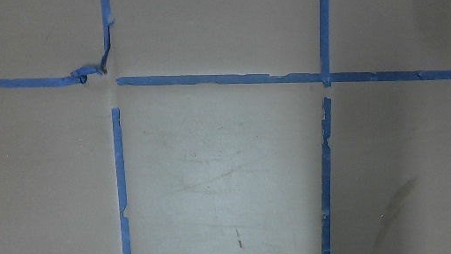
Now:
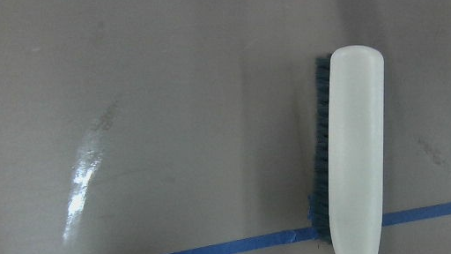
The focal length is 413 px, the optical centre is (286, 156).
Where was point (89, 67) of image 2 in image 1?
[402, 156]
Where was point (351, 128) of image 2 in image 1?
out of view
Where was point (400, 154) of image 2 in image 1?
out of view
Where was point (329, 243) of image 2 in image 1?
out of view
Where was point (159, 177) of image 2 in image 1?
[432, 229]
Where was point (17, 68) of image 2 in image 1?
[359, 153]
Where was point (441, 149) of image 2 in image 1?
out of view
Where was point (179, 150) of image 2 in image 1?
[447, 213]
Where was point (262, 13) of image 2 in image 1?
out of view
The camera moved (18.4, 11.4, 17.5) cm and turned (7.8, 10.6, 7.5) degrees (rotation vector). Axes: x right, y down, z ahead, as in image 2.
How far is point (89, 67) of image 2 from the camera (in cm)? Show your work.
Same point in image 1: (402, 156)
Lens distortion: small
Without the rotation = (402, 156) rotated by (-7.8, -10.6, -7.5) degrees = (326, 202)
Shift in x = 326 - 89 = 237 px
Pixels from centre = 326 - 286 = 40 px
Depth = (focal length * move right - pixels from centre * move ahead) / shift = (413 * 18.4 - 40 * 17.5) / 237 = (7599.2 - 700) / 237 = 6899.2 / 237 = 29.1 cm
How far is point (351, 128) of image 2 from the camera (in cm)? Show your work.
Same point in image 1: out of view, so can't triangulate
Estimated depth ≈ 26.5 cm
